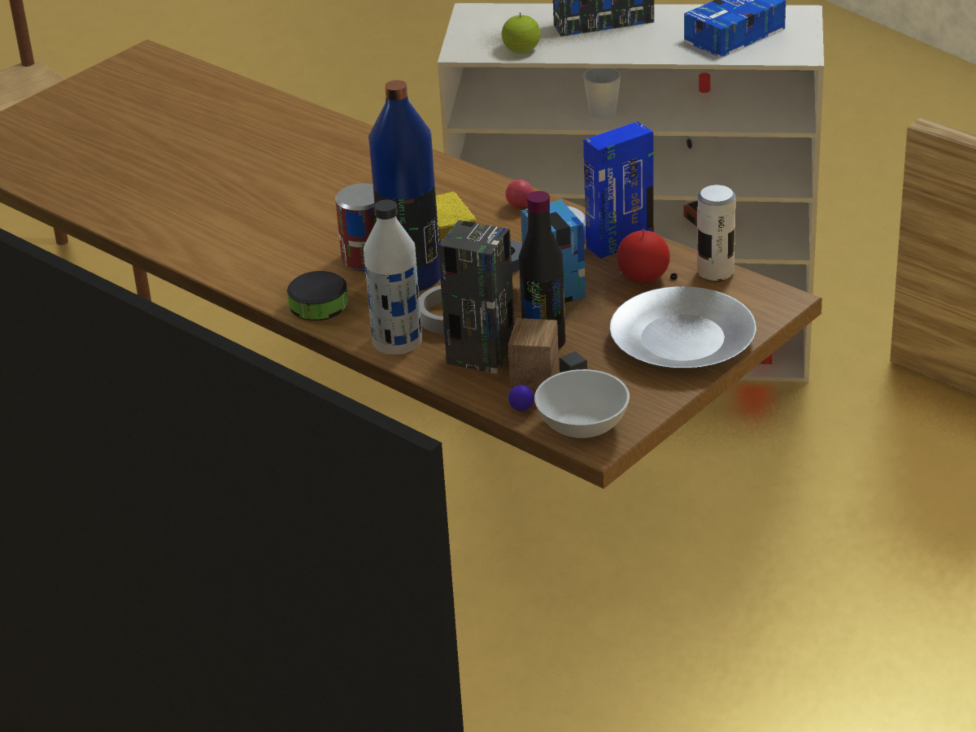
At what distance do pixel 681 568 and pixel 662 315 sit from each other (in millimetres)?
1000

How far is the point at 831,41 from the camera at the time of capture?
18.190 feet

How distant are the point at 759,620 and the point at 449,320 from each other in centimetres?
114.4

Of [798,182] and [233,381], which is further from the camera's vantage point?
[798,182]

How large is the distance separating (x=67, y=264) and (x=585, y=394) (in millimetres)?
694

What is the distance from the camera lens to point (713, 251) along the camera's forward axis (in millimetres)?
2986

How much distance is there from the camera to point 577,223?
2933 millimetres

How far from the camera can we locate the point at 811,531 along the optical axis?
3905 mm

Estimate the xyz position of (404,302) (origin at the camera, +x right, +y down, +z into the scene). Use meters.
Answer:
(-0.113, -0.087, 2.864)

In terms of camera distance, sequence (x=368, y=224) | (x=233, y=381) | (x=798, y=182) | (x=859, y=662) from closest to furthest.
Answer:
(x=233, y=381) → (x=368, y=224) → (x=859, y=662) → (x=798, y=182)

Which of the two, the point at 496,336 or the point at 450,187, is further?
the point at 450,187

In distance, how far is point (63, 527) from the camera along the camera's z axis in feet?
9.943

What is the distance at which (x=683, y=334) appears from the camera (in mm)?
2906

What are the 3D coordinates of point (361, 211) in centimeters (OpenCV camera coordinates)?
(-18.2, -22.3, 302.6)

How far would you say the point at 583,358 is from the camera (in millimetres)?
2831

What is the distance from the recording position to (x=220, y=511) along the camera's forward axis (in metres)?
2.711

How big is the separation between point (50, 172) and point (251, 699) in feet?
3.221

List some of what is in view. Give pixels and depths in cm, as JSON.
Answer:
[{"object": "cube", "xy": [572, 362], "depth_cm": 282.4}, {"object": "can", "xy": [317, 295], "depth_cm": 297.6}]
